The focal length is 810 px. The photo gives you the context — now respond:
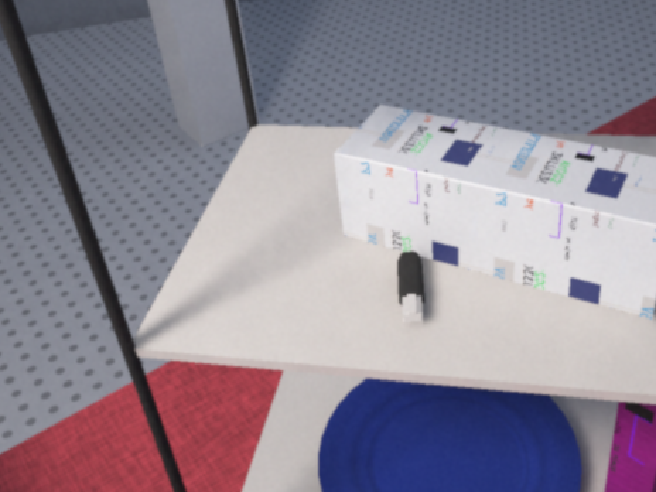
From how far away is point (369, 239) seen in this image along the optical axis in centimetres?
53.9

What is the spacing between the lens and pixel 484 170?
0.475 m

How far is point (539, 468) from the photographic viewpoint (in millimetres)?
686

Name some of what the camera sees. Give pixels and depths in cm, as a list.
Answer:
- plug (410, 286): 48.7 cm
- plate (448, 475): 69.6 cm
- box (515, 205): 46.0 cm

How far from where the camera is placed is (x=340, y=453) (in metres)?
0.717

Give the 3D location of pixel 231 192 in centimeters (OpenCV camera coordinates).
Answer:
(-7.2, -4.0, 60.5)

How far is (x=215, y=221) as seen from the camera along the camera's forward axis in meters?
0.579

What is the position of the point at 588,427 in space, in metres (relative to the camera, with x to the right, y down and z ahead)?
(0.233, 0.162, 0.721)

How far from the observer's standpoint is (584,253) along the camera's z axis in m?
0.456

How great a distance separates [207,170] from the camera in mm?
2484

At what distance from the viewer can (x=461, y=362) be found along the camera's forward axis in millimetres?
453
